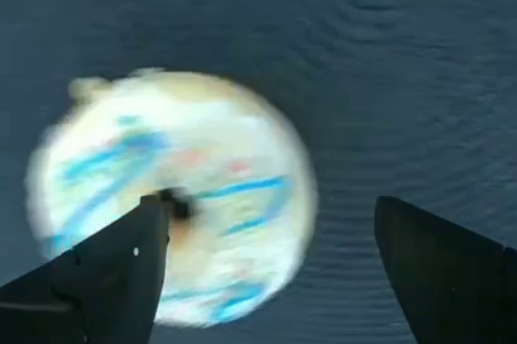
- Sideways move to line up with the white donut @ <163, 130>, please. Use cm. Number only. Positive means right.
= -2.8
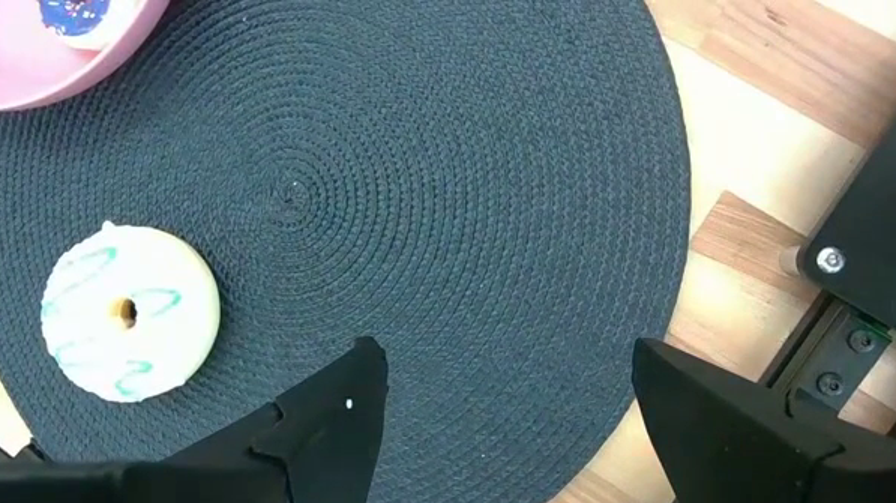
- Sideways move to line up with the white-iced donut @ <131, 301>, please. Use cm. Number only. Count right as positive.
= -17.1
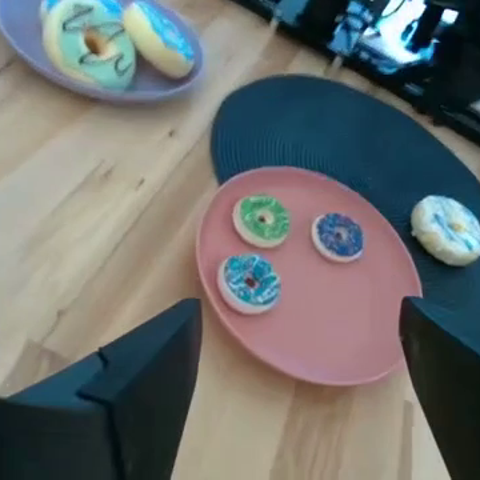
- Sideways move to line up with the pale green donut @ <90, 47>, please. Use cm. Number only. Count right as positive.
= -16.8
